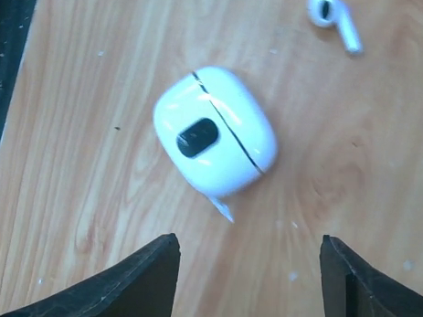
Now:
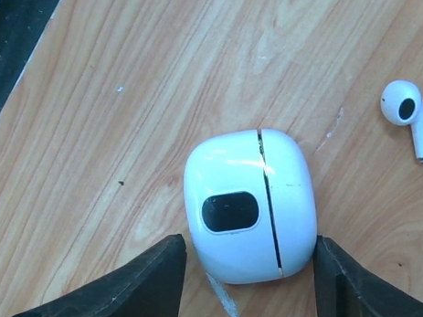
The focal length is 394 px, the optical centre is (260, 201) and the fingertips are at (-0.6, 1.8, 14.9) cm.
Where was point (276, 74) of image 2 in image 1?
[221, 12]
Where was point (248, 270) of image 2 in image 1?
[231, 179]
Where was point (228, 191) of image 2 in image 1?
[190, 123]
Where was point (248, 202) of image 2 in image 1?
[207, 124]
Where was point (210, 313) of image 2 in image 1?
[210, 216]
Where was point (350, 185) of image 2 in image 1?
[299, 87]
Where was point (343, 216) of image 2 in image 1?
[300, 114]
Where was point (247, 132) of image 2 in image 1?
[197, 71]
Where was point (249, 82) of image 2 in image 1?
[201, 23]
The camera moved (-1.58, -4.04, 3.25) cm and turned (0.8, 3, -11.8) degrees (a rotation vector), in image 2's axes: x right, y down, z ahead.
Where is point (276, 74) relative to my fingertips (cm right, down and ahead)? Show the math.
In image 1: (221, 12)
Lens distortion: small
Corrected for the turn = (221, 12) rotated by (-0.8, -3, 11.8) degrees = (239, 12)
Disparity in y = 12 - 74 = -62 px
Pixels from centre = 12 - 201 = -189 px
Depth = (focal length × move down - pixels from centre × move ahead) / disparity = (394 × (-4.04) - (-189) × 3.25) / (-62) = (-1591.76 - (-614.25)) / (-62) = -977.51 / (-62) = 15.8 cm
Right of the camera = (x - centre x) × depth / focal length = (276 - 260) × 15.8 / 394 = 0.6 cm
Down from the camera = (y - centre y) × depth / focal length = (74 - 201) × 15.8 / 394 = -5.1 cm
Offset = (right, down, depth) - fingertips = (0.6, -5.1, 15.8) - (-0.6, 1.8, 14.9) = (1.2, -6.9, 0.9) cm
Would closing now pinch that exact spot? no
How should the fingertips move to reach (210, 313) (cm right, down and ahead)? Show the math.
In image 1: (210, 216)
Lens distortion: small
Corrected for the turn = (210, 216) rotated by (-0.8, -3, 11.8) degrees = (186, 209)
Disparity in y = 209 - 313 = -104 px
Pixels from centre = 209 - 201 = 8 px
Depth = (focal length × move down - pixels from centre × move ahead) / disparity = (394 × (-4.04) - 8 × 3.25) / (-104) = (-1591.76 - 26) / (-104) = -1617.76 / (-104) = 15.6 cm
Right of the camera = (x - centre x) × depth / focal length = (210 - 260) × 15.6 / 394 = -2.0 cm
Down from the camera = (y - centre y) × depth / focal length = (313 - 201) × 15.6 / 394 = 4.4 cm
Offset = (right, down, depth) - fingertips = (-2.0, 4.4, 15.6) - (-0.6, 1.8, 14.9) = (-1.4, 2.6, 0.7) cm
Would closing now pinch that exact spot? no
